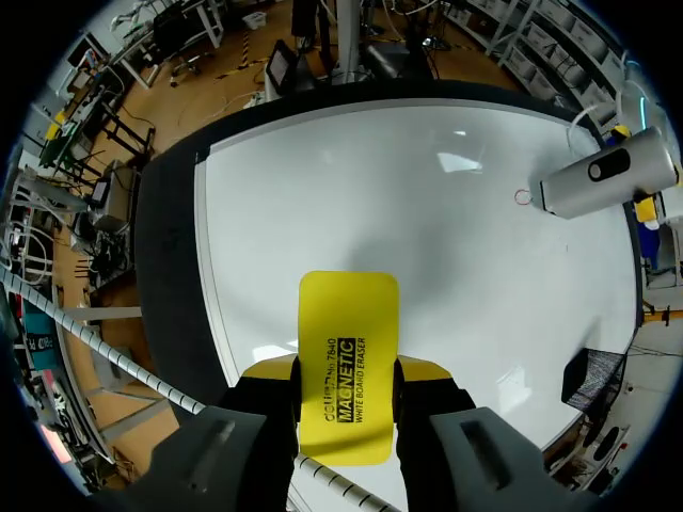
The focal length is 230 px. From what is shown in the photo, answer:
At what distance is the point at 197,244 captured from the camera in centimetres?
20.2

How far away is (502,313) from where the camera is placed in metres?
0.192

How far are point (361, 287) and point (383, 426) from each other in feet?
0.223

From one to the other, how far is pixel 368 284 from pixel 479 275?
15.8 cm

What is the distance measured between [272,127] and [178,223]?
0.518 ft

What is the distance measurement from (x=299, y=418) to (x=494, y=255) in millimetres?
226

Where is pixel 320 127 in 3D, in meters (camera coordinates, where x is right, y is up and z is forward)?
(-0.029, 0.149, 0.218)

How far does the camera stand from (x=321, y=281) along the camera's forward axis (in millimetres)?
98

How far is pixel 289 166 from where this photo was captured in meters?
0.212

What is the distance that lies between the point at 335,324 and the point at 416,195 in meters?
0.164

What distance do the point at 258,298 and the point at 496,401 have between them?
0.286m

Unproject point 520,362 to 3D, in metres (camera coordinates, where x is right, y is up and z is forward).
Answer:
(0.201, -0.118, 0.184)

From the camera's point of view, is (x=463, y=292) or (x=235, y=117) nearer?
(x=463, y=292)

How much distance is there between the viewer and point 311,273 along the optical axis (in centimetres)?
9.9

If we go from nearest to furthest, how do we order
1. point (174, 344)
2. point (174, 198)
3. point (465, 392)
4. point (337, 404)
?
point (465, 392), point (337, 404), point (174, 344), point (174, 198)

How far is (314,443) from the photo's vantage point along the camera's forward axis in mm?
81

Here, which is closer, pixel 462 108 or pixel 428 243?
pixel 428 243

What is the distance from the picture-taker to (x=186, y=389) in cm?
18.3

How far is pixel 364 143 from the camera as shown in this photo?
21.5cm

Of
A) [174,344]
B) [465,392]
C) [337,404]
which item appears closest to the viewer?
[465,392]

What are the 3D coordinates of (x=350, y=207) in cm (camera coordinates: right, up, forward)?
(0.3, 5.0, 20.6)

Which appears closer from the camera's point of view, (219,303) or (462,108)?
(219,303)

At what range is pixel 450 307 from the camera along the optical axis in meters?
0.194
